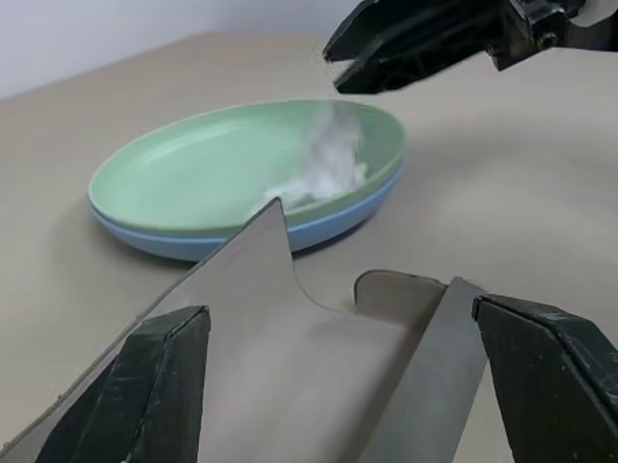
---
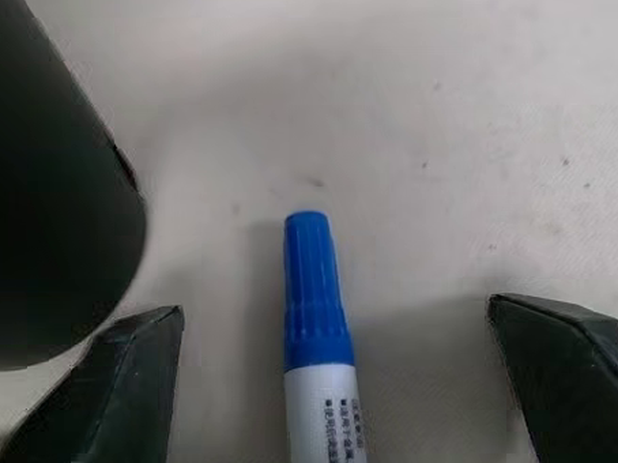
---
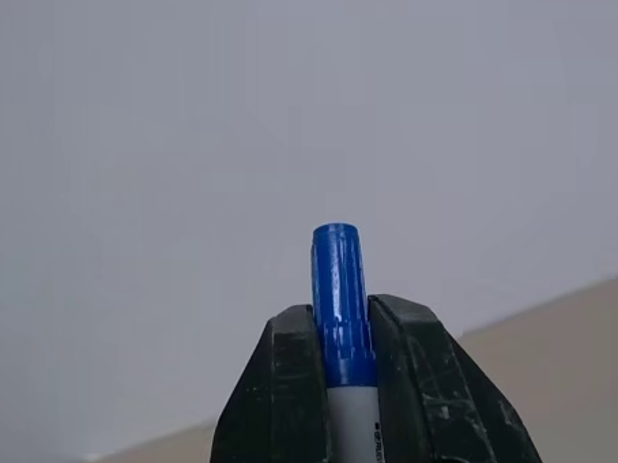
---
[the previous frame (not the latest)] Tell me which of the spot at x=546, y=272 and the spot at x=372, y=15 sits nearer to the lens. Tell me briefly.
The spot at x=546, y=272 sits closer.
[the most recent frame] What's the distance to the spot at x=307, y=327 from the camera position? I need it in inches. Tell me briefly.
That's 3 in.
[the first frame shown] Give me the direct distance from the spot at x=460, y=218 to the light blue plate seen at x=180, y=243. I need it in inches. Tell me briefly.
Somewhere around 6 in.
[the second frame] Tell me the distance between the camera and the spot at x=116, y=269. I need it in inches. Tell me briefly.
Maybe 4 in.
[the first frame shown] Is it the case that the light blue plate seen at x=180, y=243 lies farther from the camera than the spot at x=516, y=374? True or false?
True.
